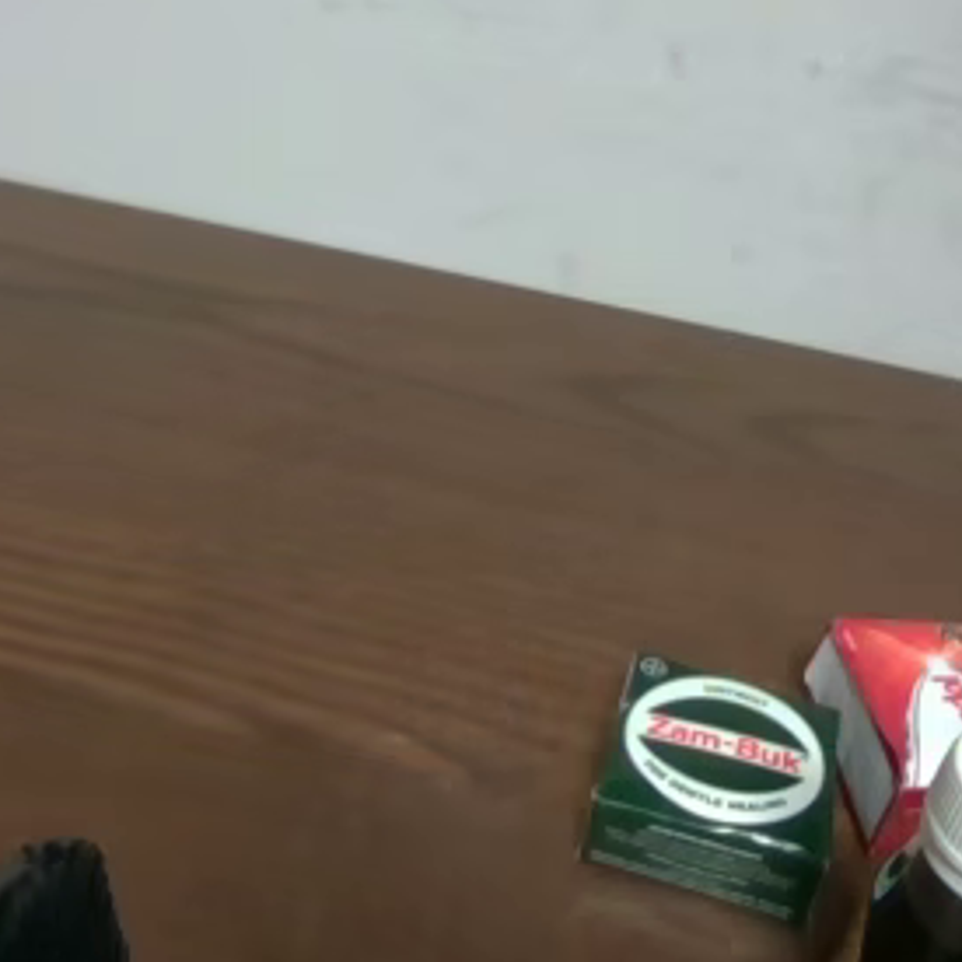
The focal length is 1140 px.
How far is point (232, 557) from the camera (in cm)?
38.0
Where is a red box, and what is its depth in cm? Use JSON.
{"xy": [911, 676], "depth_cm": 33.5}
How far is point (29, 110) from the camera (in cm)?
58.2
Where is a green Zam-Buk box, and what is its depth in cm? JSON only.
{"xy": [715, 785], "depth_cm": 29.7}
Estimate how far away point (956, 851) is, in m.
0.192
